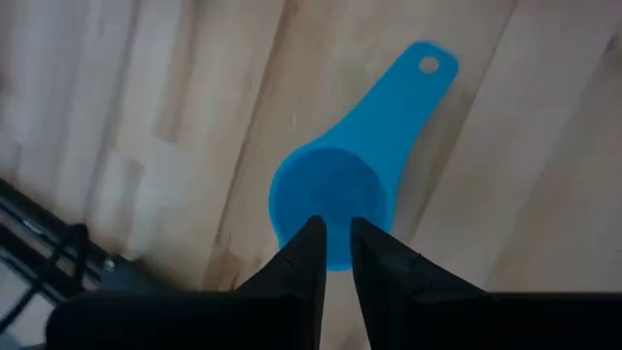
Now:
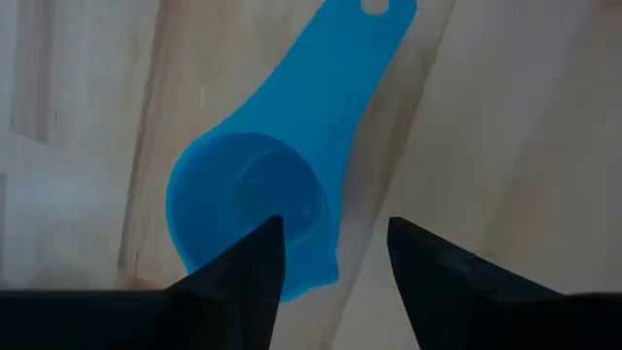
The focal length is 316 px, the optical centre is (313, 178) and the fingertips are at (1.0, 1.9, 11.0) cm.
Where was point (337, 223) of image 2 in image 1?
[391, 218]
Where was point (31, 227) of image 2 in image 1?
[155, 207]
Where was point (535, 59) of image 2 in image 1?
[553, 107]
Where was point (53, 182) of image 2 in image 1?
[176, 174]
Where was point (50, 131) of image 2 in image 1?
[179, 136]
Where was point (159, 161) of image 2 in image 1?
[257, 165]
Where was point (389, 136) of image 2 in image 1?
[435, 156]
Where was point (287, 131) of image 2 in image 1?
[363, 148]
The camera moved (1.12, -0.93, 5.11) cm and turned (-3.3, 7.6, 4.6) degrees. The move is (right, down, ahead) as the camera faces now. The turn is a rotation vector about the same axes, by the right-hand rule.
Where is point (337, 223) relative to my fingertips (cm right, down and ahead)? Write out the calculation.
Same point in image 1: (391, 218)
Lens distortion: small
Without the rotation = (391, 218) rotated by (3.3, -7.6, -4.6) degrees = (350, 194)
Parallax in y = 194 − 223 = -29 px
Pixels from centre = 194 − 178 = 16 px
Depth = (focal length × move down − pixels from centre × move ahead) / parallax = (316 × (-0.93) − 16 × 5.11) / (-29) = (-293.88 − 81.76) / (-29) = -375.64 / (-29) = 13.0 cm
Right of the camera = (x − centre x) × depth / focal length = (337 − 313) × 13.0 / 316 = 1.0 cm
Down from the camera = (y − centre y) × depth / focal length = (223 − 178) × 13.0 / 316 = 1.9 cm
Offset = (right, down, depth) − fingertips = (1.0, 1.9, 13.0) − (1.0, 1.9, 11.0) = (0.0, 0.0, 2.0) cm
Would closing now pinch that exact spot? no
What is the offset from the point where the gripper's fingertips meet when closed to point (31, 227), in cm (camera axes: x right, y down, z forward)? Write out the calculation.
Same point in image 1: (155, 207)
Lens distortion: small
Without the rotation = (155, 207) rotated by (3.3, -7.6, -4.6) degrees = (102, 206)
Parallax in x = 102 − 31 = 71 px
Pixels from centre = 102 − 313 = -211 px
Depth = (focal length × move right − pixels from centre × move ahead) / parallax = (316 × 1.12 − (-211) × 5.11) / 71 = (353.92 − (-1078.21)) / 71 = 1432.13 / 71 = 20.2 cm
Right of the camera ≈ -18.3 cm
Down from the camera ≈ 3.2 cm
Offset = (right, down, depth) − fingertips = (-18.3, 3.2, 20.2) − (1.0, 1.9, 11.0) = (-19.3, 1.3, 9.2) cm
Would closing now pinch that exact spot? no
